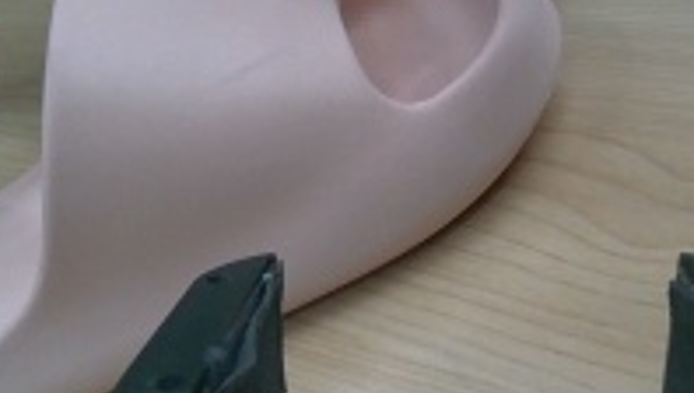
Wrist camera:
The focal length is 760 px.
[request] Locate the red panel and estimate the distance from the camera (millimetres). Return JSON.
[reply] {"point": null, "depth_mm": null}
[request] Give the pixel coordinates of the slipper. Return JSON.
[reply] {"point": [198, 145]}
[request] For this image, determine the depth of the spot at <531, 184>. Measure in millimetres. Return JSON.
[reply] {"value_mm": 209}
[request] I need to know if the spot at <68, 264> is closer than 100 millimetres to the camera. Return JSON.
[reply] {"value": false}
